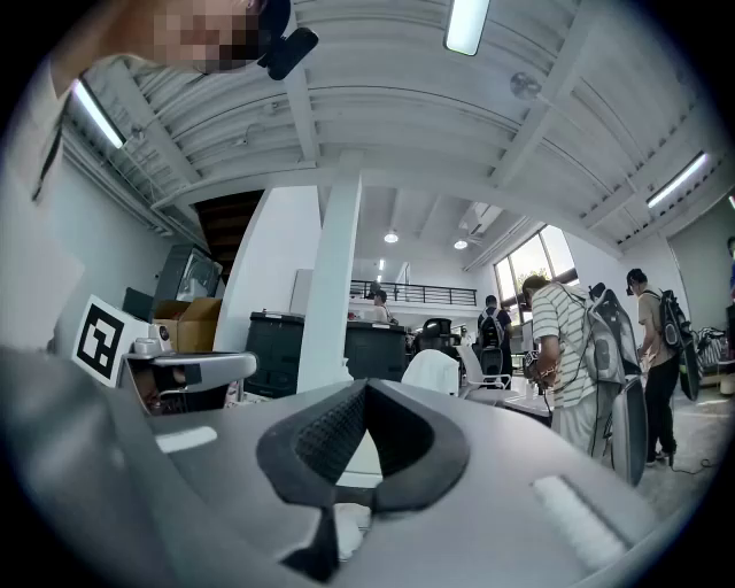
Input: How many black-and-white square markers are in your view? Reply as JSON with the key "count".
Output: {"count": 1}
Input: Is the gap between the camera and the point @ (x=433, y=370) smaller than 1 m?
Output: Yes.
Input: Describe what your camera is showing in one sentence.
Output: A fisheye view past black gripper fingers shows a bright, high-ceilinged workspace with a white pillar, where people wearing backpacks are standing on the right.
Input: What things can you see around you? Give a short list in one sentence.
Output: I can see a black-and-white square marker, a cardboard box, a pillar, chairs, ceiling lights, a railing, windows and several people.
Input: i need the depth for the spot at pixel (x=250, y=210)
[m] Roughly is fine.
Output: Its depth is about 2.0 m.
